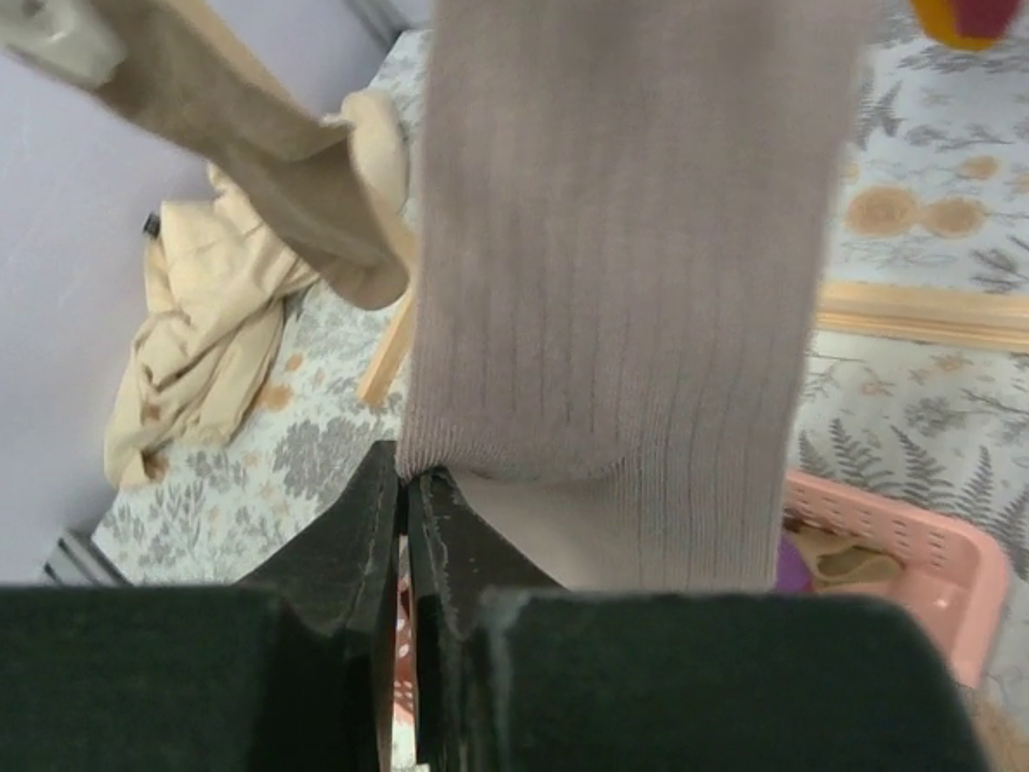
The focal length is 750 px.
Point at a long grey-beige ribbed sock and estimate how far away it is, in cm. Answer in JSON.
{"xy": [639, 87], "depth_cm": 13.5}
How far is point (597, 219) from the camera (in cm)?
13.8
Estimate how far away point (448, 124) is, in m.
0.133
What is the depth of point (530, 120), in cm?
13.3
